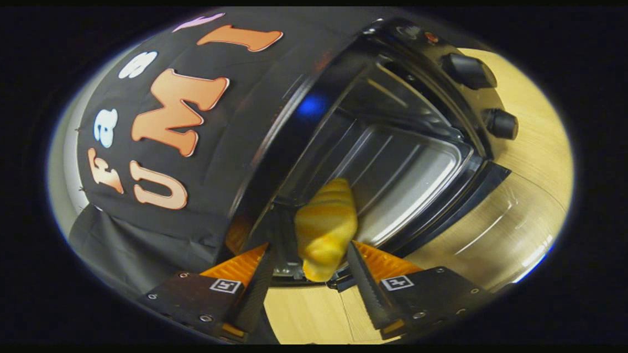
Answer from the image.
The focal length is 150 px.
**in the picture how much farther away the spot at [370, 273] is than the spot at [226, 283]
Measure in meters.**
0.028 m

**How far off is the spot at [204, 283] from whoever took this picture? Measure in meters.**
0.050 m

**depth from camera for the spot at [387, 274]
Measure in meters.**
0.080 m

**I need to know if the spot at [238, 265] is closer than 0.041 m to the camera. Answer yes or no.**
no

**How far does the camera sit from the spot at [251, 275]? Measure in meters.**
0.082 m

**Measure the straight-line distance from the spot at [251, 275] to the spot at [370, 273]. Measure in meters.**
0.090 m

